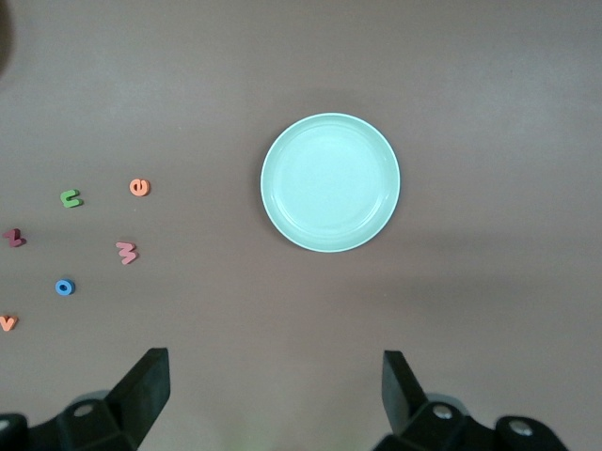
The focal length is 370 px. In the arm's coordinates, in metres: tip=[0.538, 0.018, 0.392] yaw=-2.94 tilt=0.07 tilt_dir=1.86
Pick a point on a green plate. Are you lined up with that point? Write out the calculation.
Green plate: at (330, 183)
Spot straight below the gripper: (291, 220)
Error right in the image ≈ 0.058 m
Error up in the image ≈ 0.053 m
Image right, in the arm's axes = (cos(yaw), sin(yaw)) = (cos(-2.94), sin(-2.94)) = (-0.980, -0.200)
Image up, in the arm's axes = (-sin(yaw), cos(yaw)) = (0.200, -0.980)
Move = error right × image right + error up × image up = 0.058 × (-0.980, -0.200) + 0.053 × (0.200, -0.980) = (-0.046, -0.064) m
Target = tip + move = (0.538, 0.018) + (-0.046, -0.064) = (0.492, -0.046) m
Distance to move = √((-0.046)² + (-0.064)²) = 0.079 m
Lined up (within 0.02 m)? 0.079 ≥ 0.02, so no
